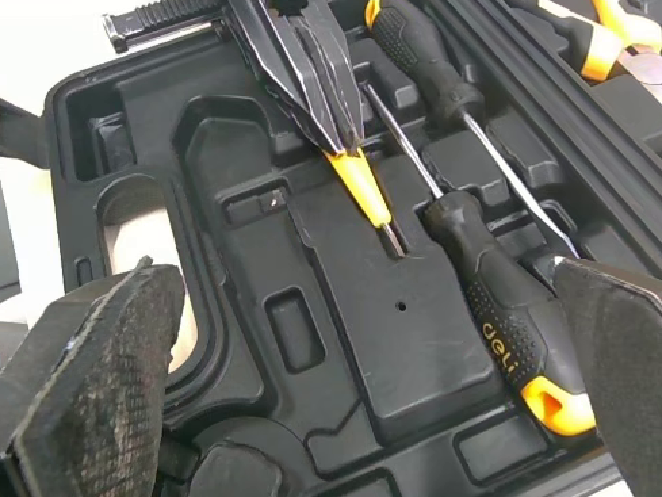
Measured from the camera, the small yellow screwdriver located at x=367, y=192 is 19.2 centimeters away.
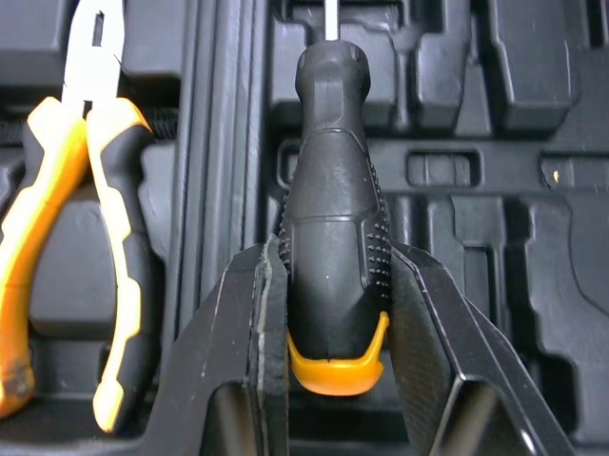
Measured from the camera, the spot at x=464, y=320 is 6.4 centimeters away.
